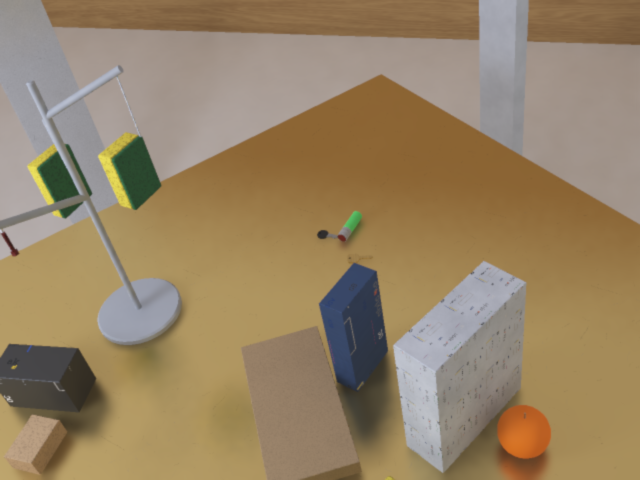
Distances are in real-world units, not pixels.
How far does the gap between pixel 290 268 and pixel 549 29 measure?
208.6cm

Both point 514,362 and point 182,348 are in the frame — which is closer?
point 514,362

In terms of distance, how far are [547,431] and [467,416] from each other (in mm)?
100

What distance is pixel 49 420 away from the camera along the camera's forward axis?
3.447 ft

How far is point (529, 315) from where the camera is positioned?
109.7 centimetres

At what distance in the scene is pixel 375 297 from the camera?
99.5 cm

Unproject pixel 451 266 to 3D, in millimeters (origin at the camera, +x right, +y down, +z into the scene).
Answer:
(218, 44, 1197)

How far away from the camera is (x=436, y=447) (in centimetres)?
89.8

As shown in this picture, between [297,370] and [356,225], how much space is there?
34.3cm

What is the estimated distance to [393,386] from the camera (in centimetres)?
104.0

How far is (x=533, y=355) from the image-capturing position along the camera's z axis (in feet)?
3.42

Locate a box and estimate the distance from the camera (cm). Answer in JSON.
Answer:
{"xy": [354, 326], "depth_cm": 96.8}

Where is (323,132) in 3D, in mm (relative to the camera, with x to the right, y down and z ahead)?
(8, -231, 1547)

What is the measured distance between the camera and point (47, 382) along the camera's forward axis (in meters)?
1.05

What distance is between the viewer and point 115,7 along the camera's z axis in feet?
11.72

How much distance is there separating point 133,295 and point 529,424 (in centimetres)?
65.8

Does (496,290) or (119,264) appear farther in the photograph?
(119,264)

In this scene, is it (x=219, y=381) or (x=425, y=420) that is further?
(x=219, y=381)
